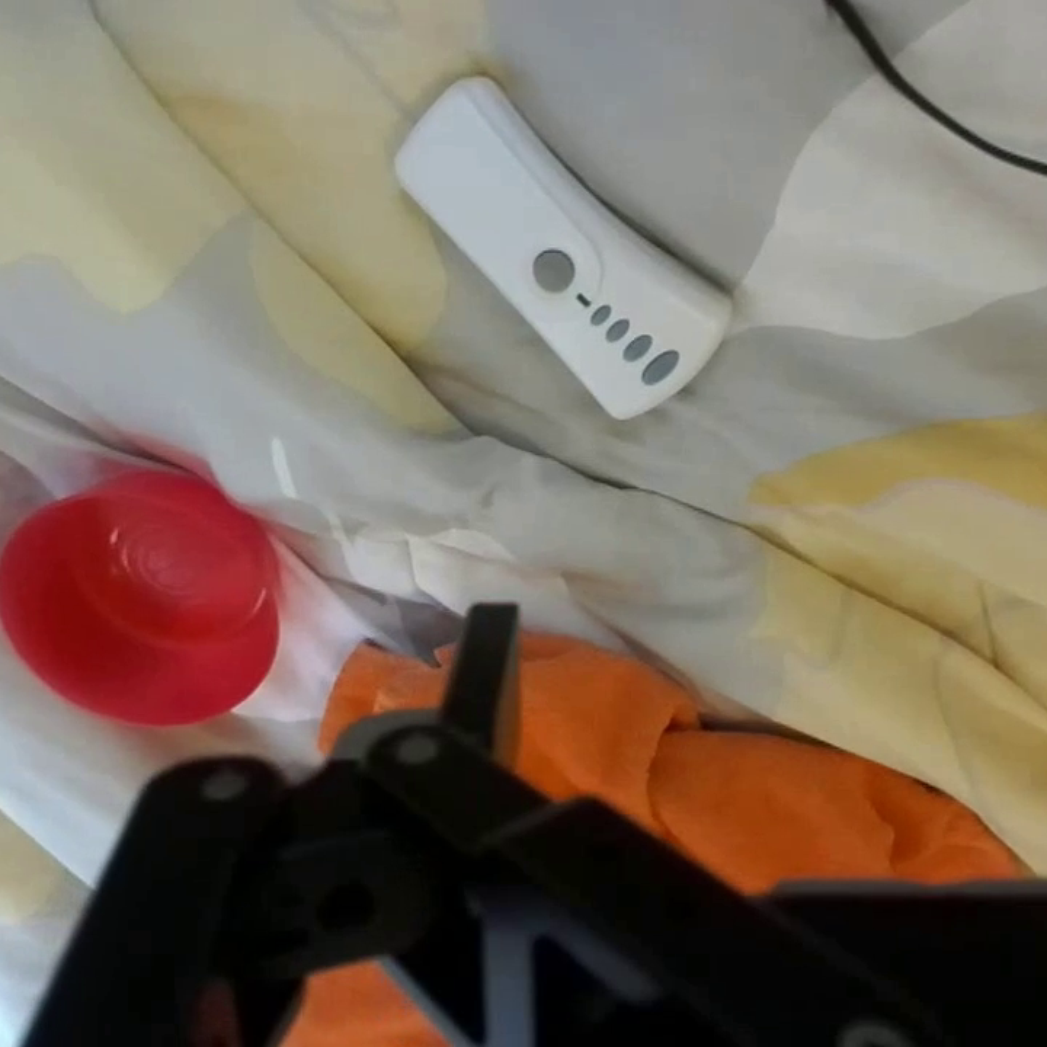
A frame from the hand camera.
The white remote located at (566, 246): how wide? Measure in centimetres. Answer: About 4.7 centimetres.
